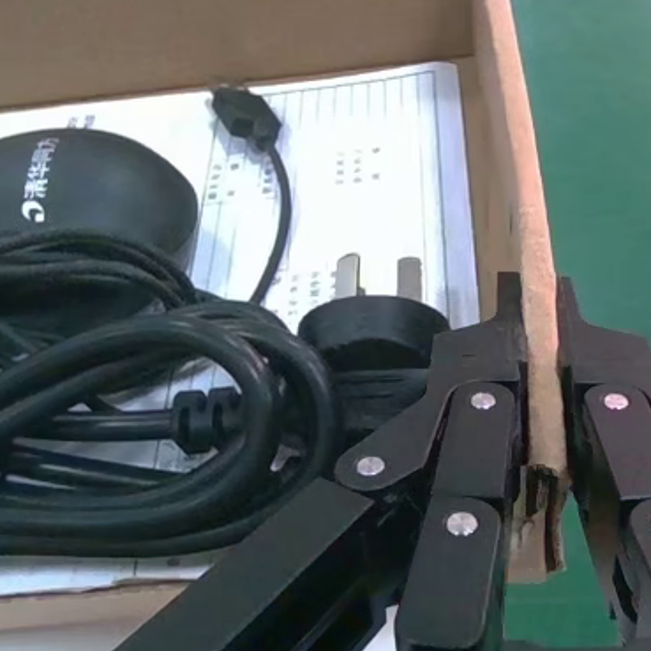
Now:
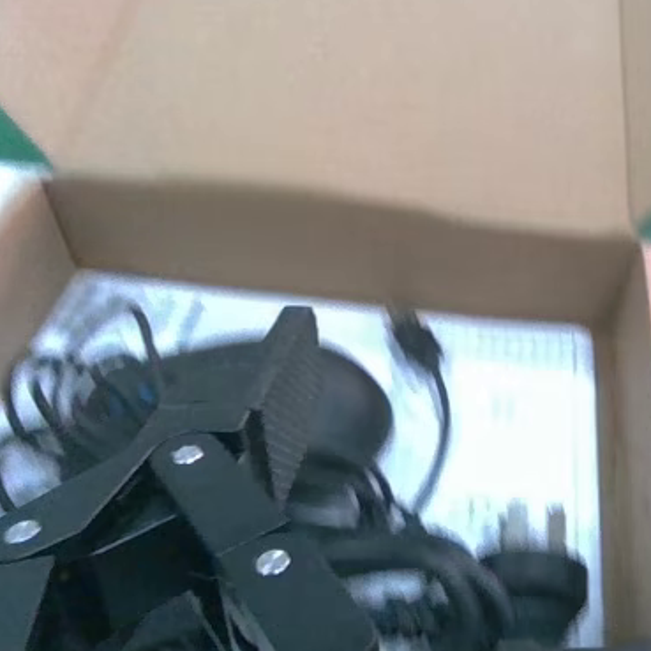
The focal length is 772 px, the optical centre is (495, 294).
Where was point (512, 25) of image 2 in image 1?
out of view
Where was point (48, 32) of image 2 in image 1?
out of view
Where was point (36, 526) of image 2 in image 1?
on the gripper
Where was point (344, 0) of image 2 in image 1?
out of view
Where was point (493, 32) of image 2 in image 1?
out of view
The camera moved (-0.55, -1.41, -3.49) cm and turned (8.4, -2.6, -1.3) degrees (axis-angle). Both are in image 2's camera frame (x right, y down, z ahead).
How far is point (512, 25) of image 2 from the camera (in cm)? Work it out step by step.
In image 1: out of view, so can't triangulate
Depth ≈ 36.6 cm
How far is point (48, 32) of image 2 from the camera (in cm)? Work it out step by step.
In image 1: out of view, so can't triangulate
Depth ≈ 30.8 cm
